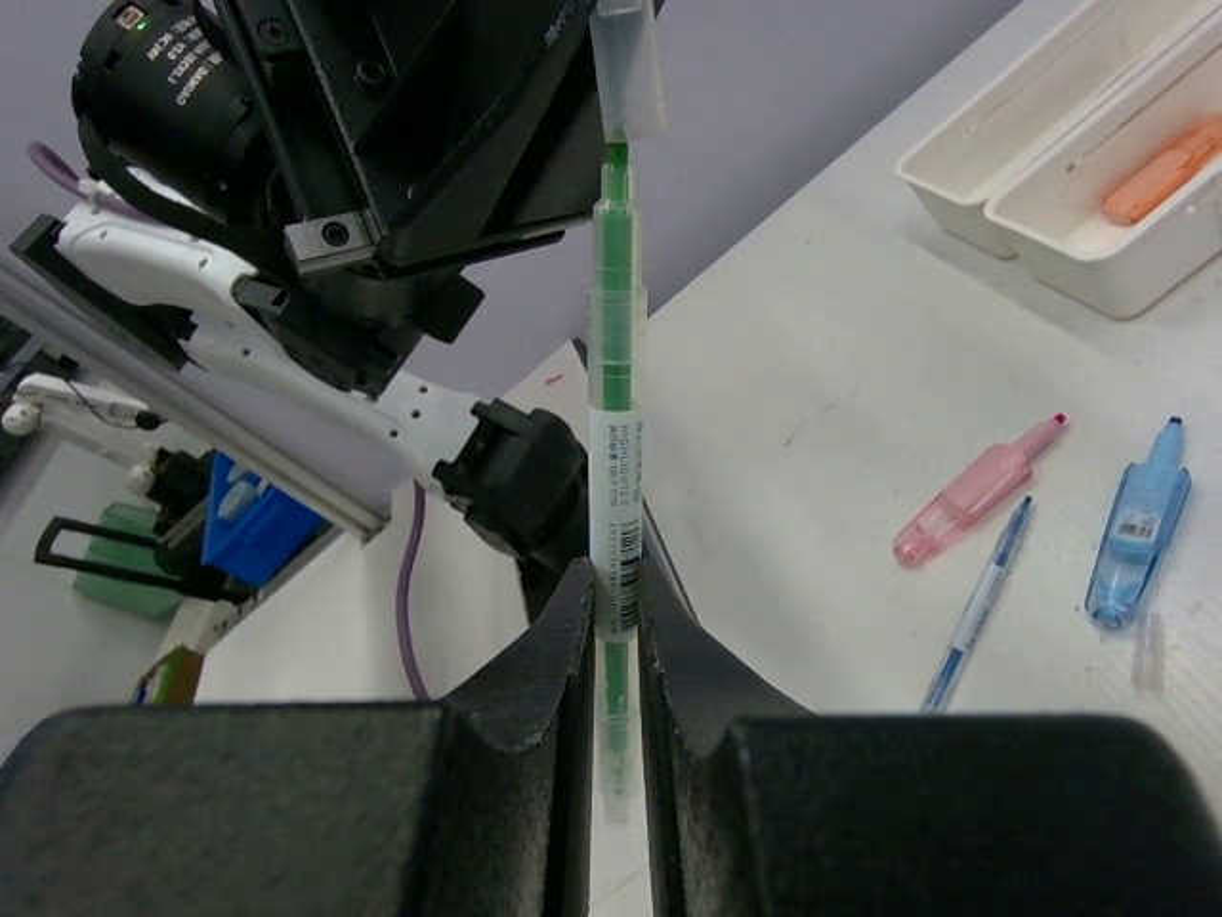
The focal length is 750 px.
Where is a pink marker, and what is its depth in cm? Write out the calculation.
Pixel: (999, 472)
Opposite edges: (900, 563), (1062, 415)
Apparent size = sqrt((1062 - 900)^2 + (563 - 415)^2) = 219 px
True size ≈ 11.8 cm
Depth = focal length * true size / apparent size = 750 * 11.8 / 219 = 40.4 cm
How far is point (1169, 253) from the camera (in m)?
0.39
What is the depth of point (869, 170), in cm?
64.9
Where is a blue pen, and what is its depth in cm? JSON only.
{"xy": [1152, 495], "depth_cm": 34.4}
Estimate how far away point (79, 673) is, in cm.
235.9
